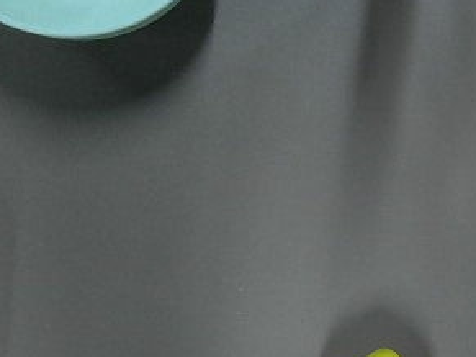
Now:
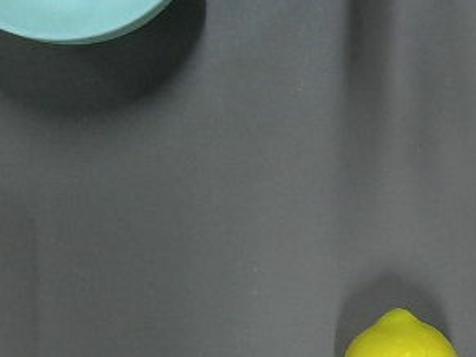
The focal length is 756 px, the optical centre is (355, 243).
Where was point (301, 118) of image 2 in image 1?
[304, 136]
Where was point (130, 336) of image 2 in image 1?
[103, 348]
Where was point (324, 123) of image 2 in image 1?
[328, 144]
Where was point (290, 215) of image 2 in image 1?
[282, 236]
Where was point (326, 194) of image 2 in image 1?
[322, 218]
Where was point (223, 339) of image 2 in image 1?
out of view
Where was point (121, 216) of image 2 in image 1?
[106, 222]
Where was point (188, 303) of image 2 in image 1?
[168, 319]
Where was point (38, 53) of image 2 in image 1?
[33, 41]
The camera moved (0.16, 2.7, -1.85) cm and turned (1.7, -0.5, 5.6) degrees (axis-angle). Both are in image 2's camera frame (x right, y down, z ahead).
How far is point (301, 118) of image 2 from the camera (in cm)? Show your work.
In image 1: (304, 136)
Lens distortion: small
With the camera's turn undone = (304, 136) rotated by (-1.7, 0.5, -5.6) degrees = (302, 164)
Shift in y = 164 - 118 = 46 px
Pixels from centre = 164 - 243 = -79 px
Depth = (focal length * move down - pixels from centre * move ahead) / shift = (756 * 2.7 - (-79) * (-1.85)) / 46 = (2041.2 - 146.15) / 46 = 1895.05 / 46 = 41.2 cm
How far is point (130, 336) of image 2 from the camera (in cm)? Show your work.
In image 1: (103, 348)
Lens distortion: small
With the camera's turn undone = (103, 348) rotated by (-1.7, 0.5, -5.6) degrees = (122, 394)
Shift in y = 394 - 336 = 58 px
Pixels from centre = 394 - 243 = 151 px
Depth = (focal length * move down - pixels from centre * move ahead) / shift = (756 * 2.7 - 151 * (-1.85)) / 58 = (2041.2 - (-279.35)) / 58 = 2320.55 / 58 = 40.0 cm
